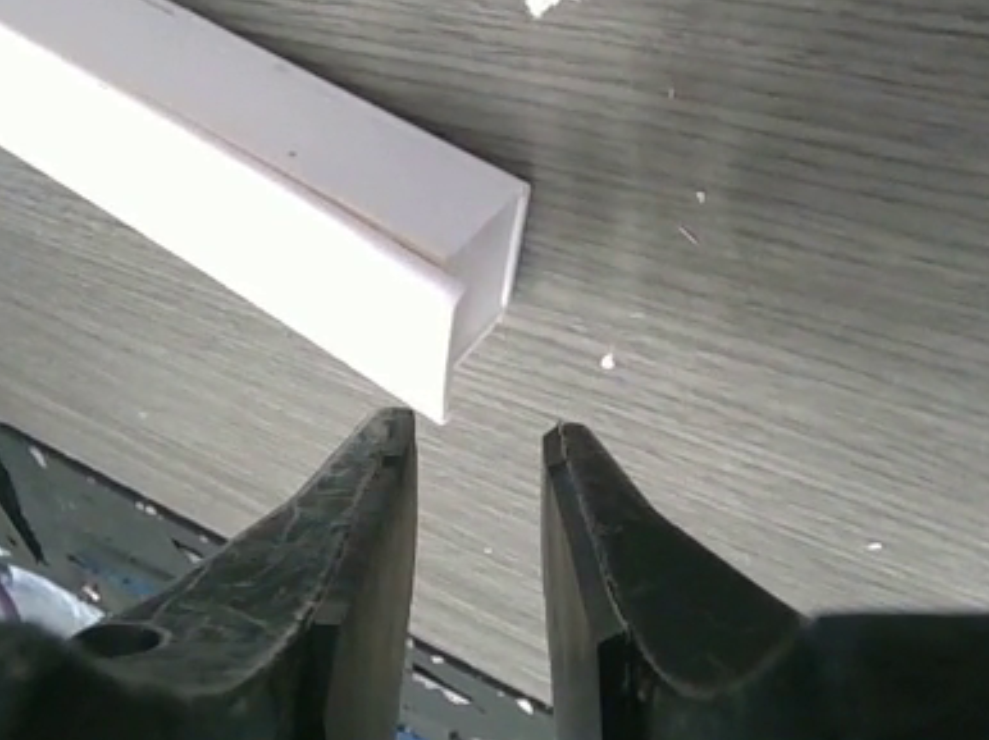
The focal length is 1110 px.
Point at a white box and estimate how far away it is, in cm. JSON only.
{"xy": [329, 211], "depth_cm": 15.1}
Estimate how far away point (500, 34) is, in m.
0.147
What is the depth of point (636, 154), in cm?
14.7
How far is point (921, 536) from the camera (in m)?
0.162
